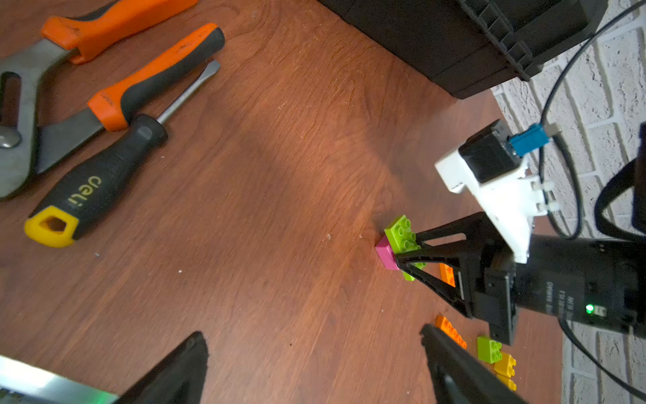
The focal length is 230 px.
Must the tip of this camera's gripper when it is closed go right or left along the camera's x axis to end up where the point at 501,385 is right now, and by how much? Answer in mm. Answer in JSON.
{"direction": "right", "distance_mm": 51}

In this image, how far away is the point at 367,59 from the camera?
297 mm

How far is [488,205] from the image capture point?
7.05 inches

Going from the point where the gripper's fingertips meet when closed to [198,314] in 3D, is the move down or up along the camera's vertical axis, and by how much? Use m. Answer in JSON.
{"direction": "down", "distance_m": 0.022}

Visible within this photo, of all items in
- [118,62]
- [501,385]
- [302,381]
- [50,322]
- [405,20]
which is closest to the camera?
[501,385]

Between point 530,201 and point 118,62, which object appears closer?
point 118,62

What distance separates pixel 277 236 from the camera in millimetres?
206

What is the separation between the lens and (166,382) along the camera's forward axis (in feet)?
0.221

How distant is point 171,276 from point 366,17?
0.329 meters

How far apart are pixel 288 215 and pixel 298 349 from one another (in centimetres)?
11.4

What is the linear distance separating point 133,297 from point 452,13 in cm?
39.4

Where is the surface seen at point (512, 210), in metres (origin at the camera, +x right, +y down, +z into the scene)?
(0.155, 0.002, 0.180)

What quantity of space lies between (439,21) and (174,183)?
1.087 ft

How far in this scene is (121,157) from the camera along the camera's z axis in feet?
0.445

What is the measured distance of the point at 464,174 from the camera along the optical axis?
18.7 cm

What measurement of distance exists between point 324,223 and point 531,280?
0.179 meters

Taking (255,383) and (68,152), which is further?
(255,383)

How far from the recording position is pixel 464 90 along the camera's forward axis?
1.296 feet

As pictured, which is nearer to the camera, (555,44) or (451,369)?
(451,369)

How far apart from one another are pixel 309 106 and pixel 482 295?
23.2 cm

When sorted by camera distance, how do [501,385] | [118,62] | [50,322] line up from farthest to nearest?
[118,62]
[50,322]
[501,385]

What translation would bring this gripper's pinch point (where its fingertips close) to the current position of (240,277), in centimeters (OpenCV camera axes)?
(-6.4, 0.2, 9.0)

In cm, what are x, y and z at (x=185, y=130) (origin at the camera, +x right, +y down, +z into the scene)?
(-10.2, -5.6, 17.4)

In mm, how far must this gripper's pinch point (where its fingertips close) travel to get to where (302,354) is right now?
135

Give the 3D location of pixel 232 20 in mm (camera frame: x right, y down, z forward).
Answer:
(-77, -158, 203)

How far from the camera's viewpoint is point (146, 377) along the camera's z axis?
0.219ft

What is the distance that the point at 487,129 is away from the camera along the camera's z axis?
174 mm
